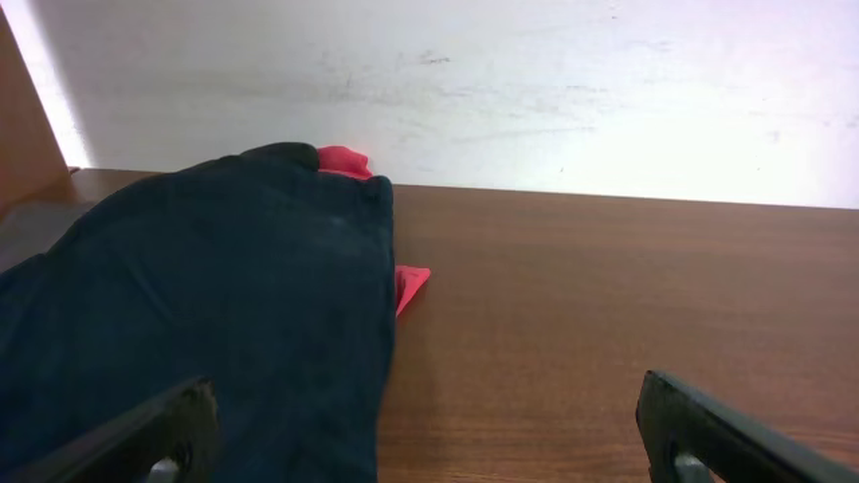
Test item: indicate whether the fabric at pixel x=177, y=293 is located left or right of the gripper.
left
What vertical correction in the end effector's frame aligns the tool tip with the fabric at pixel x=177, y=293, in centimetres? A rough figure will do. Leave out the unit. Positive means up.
-9
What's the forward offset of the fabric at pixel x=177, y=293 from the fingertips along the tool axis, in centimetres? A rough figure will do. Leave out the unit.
19
